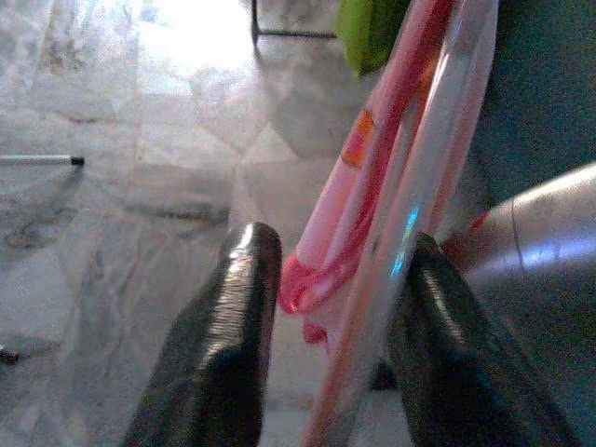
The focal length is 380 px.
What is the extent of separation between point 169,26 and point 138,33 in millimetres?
108

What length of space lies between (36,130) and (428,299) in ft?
3.978

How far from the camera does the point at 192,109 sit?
3.557 ft

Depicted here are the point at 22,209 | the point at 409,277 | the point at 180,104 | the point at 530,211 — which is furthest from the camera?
the point at 180,104

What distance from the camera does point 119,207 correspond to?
35.48 inches

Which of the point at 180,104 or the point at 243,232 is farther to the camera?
the point at 180,104

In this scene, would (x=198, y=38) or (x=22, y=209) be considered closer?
(x=22, y=209)

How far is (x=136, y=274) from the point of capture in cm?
82.1

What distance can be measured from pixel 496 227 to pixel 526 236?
27mm

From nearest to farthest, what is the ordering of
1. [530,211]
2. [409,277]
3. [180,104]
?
[409,277] < [530,211] < [180,104]

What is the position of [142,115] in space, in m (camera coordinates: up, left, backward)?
(0.302, 0.446, -1.059)

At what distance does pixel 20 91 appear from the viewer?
1072mm

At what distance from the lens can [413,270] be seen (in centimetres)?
7.0

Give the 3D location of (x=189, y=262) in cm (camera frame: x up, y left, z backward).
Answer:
(-8.9, 24.7, -84.0)

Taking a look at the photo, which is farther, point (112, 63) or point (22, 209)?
point (112, 63)

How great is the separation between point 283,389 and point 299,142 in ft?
2.081

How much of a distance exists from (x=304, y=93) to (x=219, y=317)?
3.828 ft

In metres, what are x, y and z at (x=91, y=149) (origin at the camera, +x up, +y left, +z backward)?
(0.190, 0.546, -0.983)

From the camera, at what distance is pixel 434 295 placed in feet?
0.213

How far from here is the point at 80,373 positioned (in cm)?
71.3

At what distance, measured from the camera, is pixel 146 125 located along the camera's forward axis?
1.039m

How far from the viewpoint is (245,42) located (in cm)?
127.0
